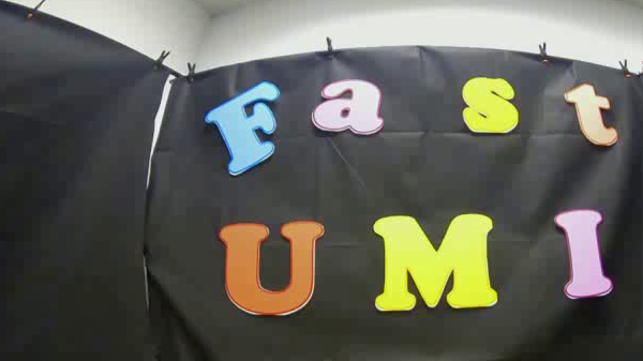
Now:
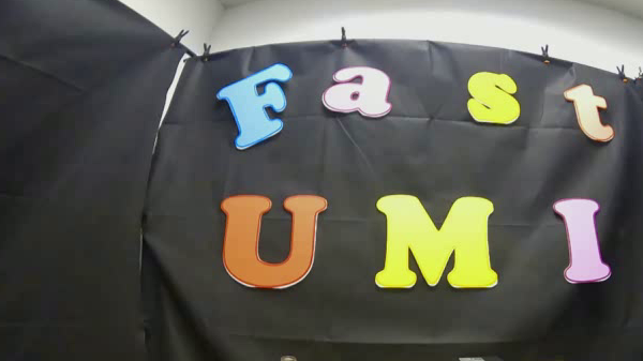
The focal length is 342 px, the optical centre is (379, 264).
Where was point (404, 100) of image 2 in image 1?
[396, 113]
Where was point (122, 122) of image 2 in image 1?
[112, 157]
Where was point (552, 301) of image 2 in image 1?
[553, 317]
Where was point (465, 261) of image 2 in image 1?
[464, 281]
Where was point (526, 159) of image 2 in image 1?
[526, 169]
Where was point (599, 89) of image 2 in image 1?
[602, 88]
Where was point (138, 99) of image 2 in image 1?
[126, 129]
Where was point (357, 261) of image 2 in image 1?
[356, 286]
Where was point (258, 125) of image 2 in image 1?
[250, 149]
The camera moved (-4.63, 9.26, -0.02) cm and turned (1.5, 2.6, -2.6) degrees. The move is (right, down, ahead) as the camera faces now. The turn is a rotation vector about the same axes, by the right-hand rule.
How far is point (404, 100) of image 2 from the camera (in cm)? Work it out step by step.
In image 1: (396, 113)
Lens distortion: too large to triangulate
Depth ≈ 97.8 cm
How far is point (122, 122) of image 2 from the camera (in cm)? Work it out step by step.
In image 1: (112, 157)
Lens distortion: too large to triangulate
Depth ≈ 67.1 cm
